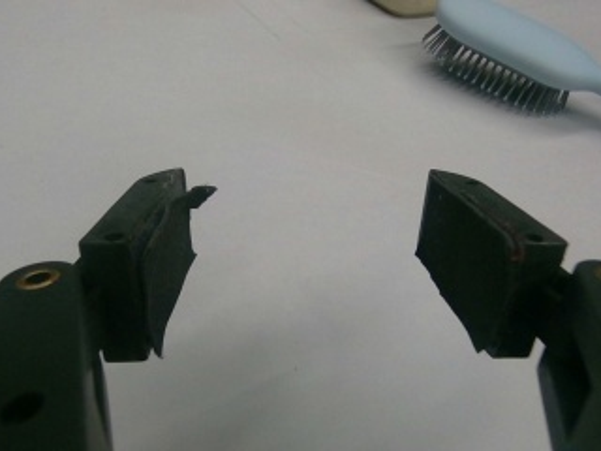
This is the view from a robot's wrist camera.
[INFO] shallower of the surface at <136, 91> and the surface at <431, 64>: The surface at <136, 91>.
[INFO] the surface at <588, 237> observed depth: 21.2cm.
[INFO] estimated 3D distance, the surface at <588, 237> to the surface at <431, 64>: 17.9cm.
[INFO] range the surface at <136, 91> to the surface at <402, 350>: 20.3cm.
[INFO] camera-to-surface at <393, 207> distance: 20.4cm.
